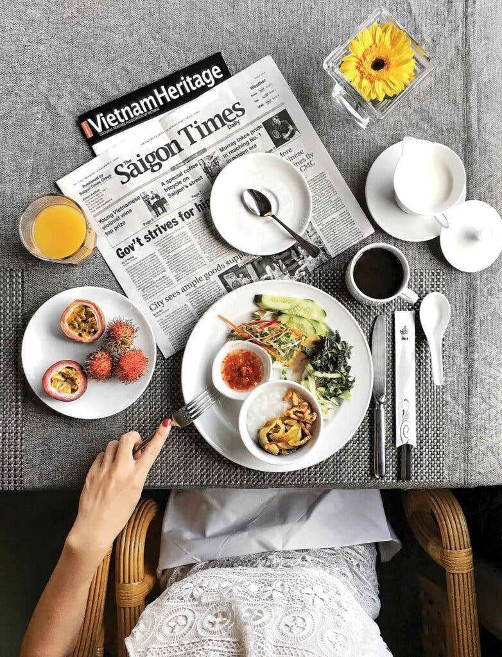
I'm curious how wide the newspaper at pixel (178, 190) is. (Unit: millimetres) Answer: 330
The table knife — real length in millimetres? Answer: 216
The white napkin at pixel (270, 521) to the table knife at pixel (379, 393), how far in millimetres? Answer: 271
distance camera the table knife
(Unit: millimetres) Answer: 990
